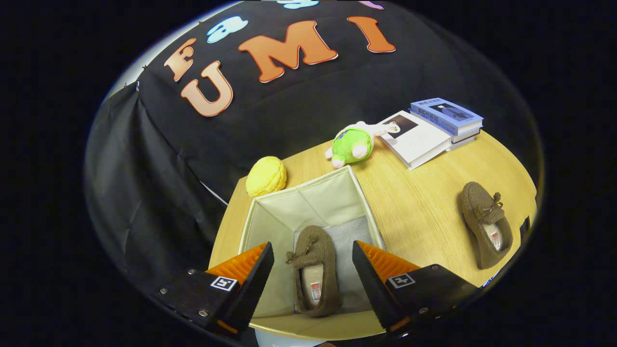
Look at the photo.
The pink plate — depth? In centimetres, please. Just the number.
pink plate not visible
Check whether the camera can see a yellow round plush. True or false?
true
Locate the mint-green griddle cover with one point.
not in view
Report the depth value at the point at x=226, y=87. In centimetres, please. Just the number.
50.4
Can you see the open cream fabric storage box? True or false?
true
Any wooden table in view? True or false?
true
